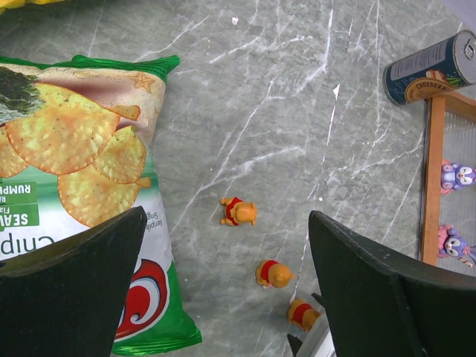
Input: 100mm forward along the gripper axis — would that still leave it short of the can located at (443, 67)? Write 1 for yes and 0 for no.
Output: 1
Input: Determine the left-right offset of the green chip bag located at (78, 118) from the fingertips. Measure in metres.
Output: 0.107m to the left
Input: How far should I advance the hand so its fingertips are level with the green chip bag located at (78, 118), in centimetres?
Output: 8.0cm
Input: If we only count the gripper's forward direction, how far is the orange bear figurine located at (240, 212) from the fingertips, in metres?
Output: 0.086m
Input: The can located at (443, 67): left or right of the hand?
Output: Right
